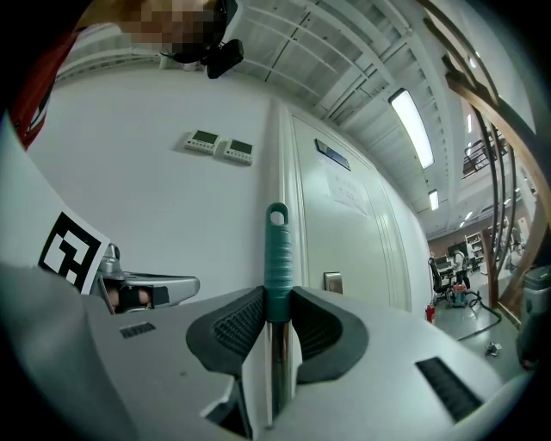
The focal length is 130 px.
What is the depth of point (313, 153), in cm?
60.7
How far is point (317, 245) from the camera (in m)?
0.39
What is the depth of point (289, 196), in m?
0.38
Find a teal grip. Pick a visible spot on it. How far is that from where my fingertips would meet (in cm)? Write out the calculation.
Where the fingertips would meet: pixel (270, 282), depth ≈ 10.7 cm
Teal grip: pixel (278, 257), depth ≈ 10.0 cm
Forward = object depth - fingertip depth = 10.0 - 10.7 = -0.7 cm
Right of the fingertips ≈ 0.7 cm
Down from the fingertips ≈ -2.4 cm
Total distance = √(forward² + right² + down²) = √((-0.7)² + 0.7² + (-2.4)²) = 2.6 cm
